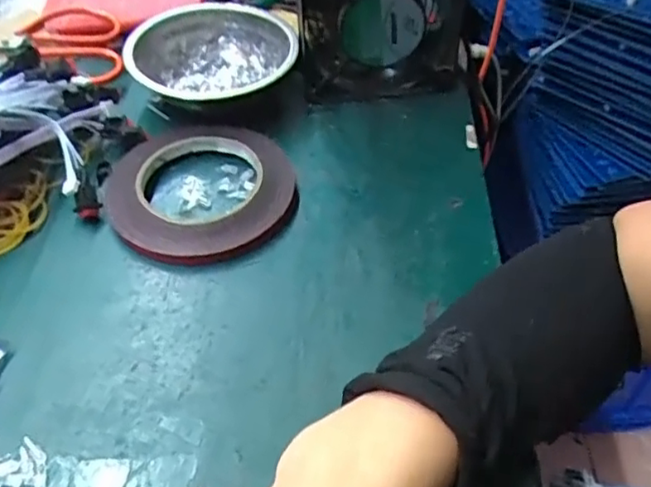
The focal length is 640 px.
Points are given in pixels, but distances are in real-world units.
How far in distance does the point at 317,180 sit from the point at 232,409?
0.177m

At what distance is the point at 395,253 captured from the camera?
398mm

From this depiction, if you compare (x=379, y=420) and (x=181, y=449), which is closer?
(x=379, y=420)

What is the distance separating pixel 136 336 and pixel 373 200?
174 mm

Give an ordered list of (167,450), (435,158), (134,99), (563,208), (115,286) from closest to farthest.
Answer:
(167,450) → (115,286) → (435,158) → (134,99) → (563,208)

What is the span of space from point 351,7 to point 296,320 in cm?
23.7

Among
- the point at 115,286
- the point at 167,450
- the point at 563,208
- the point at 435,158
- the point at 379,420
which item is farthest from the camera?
the point at 563,208

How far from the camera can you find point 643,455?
3.642 ft

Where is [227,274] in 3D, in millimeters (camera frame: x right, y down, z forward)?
(-60, 19, 394)

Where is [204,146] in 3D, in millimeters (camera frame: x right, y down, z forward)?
(-87, -70, 459)

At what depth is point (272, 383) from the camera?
34.8cm

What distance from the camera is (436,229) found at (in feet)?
1.356

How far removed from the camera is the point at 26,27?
52.0cm

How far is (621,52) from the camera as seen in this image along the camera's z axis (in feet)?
2.246

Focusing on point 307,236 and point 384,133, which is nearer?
point 307,236

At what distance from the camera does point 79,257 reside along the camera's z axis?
0.399 meters

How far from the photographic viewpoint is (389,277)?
386 millimetres

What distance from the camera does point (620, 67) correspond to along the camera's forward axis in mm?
698

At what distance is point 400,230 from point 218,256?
0.117 meters

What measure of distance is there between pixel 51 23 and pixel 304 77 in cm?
23.4

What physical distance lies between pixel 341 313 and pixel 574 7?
1.632ft

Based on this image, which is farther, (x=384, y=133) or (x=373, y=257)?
(x=384, y=133)

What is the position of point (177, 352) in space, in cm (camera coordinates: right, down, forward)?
(-8.1, 6.0, 35.3)
